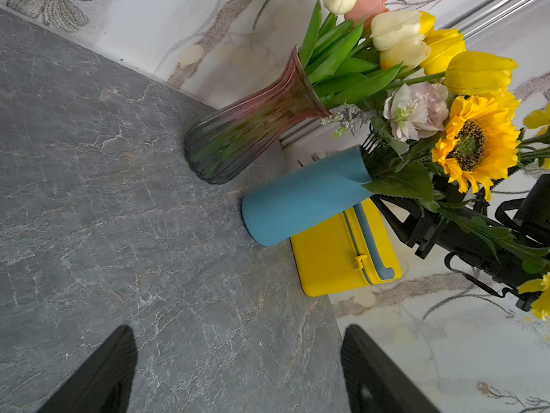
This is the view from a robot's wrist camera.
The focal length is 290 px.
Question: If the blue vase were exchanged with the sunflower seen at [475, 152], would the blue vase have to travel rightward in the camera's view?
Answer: yes

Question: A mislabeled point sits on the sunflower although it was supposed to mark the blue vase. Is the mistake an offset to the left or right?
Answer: right

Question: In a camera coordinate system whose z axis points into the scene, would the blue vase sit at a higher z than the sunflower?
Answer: yes

